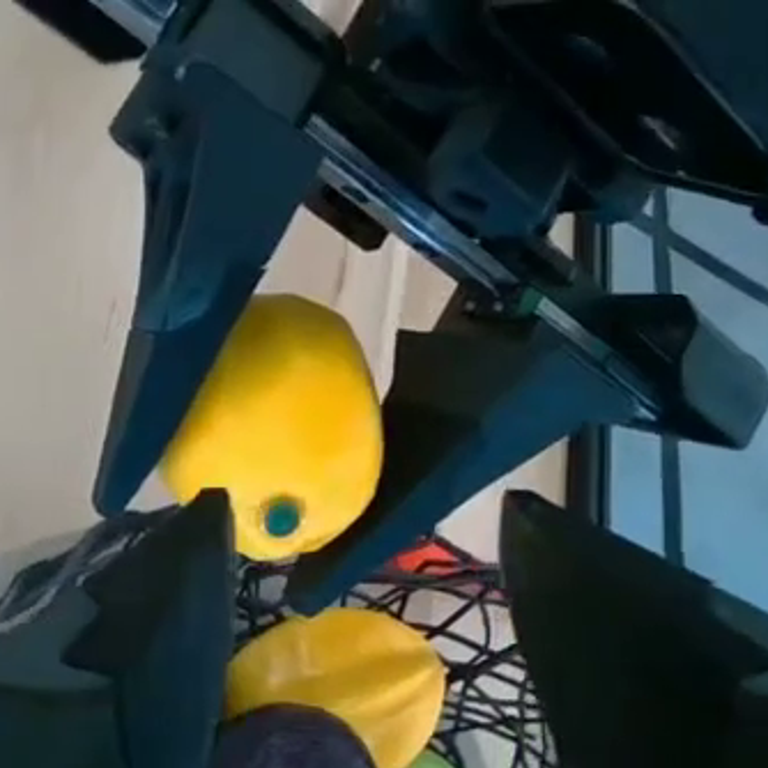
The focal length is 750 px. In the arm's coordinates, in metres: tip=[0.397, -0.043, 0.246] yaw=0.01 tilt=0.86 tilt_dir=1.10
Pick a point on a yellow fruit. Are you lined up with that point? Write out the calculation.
Yellow fruit: pixel (279, 438)
Spot straight below the gripper: (260, 572)
Offset right in the image ≈ -0.003 m
Offset up in the image ≈ 0.021 m
Image right, in the arm's axes = (cos(yaw), sin(yaw)) = (cos(0.01), sin(0.01)) = (1.000, 0.010)
Image up, in the arm's axes = (-sin(yaw), cos(yaw)) = (-0.010, 1.000)
Move = offset right · image right + offset up · image up = -0.003 · (1.000, 0.010) + 0.021 · (-0.010, 1.000) = (-0.003, 0.021) m
Target = tip + move = (0.397, -0.043) + (-0.003, 0.021) = (0.394, -0.022) m
Length of the move = √((-0.003)² + 0.021²) = 0.021 m
Lined up (within 0.02 m)? 0.021 ≥ 0.02, so no
